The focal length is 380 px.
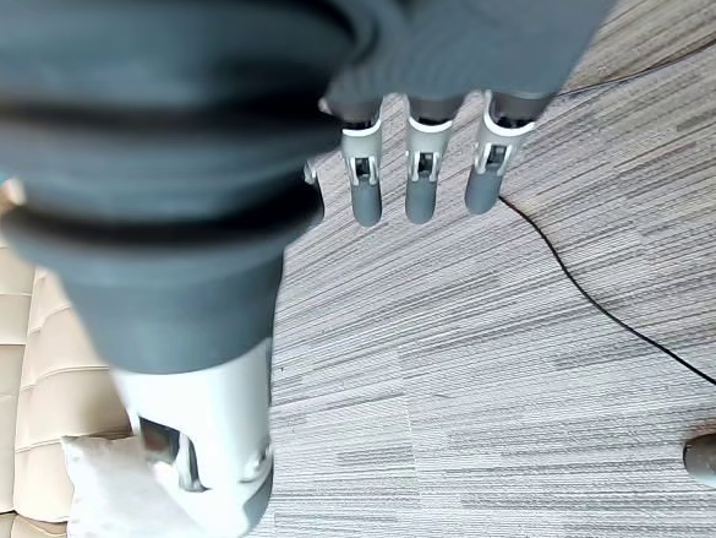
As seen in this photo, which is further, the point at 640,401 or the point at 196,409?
the point at 640,401

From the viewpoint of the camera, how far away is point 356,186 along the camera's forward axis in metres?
0.153

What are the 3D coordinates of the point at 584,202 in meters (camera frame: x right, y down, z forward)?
(0.359, -0.103, 0.640)

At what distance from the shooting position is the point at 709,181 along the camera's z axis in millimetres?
552

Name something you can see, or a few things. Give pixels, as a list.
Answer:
- white cushion (118, 510)

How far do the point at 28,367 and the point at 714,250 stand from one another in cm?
181.8

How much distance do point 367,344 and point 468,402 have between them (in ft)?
0.822

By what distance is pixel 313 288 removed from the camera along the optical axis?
994 millimetres

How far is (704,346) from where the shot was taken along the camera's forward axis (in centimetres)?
52.0

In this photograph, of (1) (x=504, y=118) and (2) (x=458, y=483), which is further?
(2) (x=458, y=483)

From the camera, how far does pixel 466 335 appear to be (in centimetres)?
71.6

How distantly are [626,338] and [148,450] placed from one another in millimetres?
657

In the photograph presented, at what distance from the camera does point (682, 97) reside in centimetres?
58.7

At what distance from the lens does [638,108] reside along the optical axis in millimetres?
618

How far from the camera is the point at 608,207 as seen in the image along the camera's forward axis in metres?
0.619

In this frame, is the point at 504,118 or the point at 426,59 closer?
the point at 426,59

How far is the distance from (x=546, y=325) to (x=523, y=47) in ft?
2.098

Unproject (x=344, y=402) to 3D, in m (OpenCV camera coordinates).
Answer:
(-0.030, 0.307, 0.867)
